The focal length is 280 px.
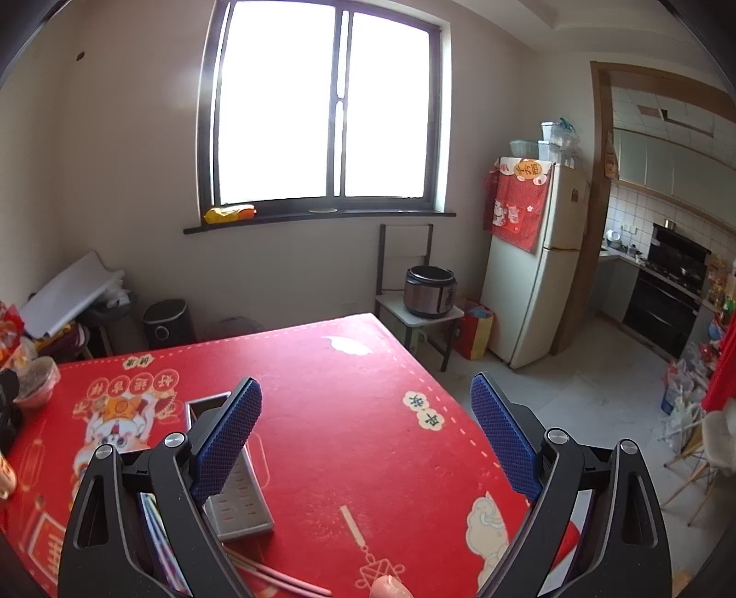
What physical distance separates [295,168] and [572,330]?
230.5cm

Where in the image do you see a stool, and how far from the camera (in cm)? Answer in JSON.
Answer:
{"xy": [411, 316], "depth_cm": 147.9}

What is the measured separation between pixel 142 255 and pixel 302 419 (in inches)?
47.53

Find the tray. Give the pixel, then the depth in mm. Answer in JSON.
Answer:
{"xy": [239, 488], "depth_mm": 342}

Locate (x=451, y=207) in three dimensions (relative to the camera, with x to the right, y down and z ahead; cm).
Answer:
(57.2, -63.4, 170.3)

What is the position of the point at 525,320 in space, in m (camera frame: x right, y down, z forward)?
(1.013, 0.094, 1.568)

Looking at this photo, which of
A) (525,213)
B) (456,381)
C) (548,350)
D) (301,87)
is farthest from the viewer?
(548,350)

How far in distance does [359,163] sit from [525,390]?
67.83 inches

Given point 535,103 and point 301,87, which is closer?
point 301,87

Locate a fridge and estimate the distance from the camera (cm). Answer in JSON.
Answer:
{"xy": [538, 262], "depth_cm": 141.4}

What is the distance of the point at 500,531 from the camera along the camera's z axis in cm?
27.8

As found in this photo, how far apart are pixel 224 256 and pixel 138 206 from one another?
53.3 centimetres

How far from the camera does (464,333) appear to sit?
72.98 inches

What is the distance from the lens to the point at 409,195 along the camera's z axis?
172.4 centimetres

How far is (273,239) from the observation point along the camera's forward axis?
4.368 feet

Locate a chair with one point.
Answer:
(709, 442)

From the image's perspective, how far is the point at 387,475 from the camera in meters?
0.390

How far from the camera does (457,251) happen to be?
6.077 feet

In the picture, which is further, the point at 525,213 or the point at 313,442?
the point at 525,213

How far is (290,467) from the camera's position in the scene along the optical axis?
0.393 metres

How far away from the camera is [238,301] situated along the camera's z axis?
1375 millimetres
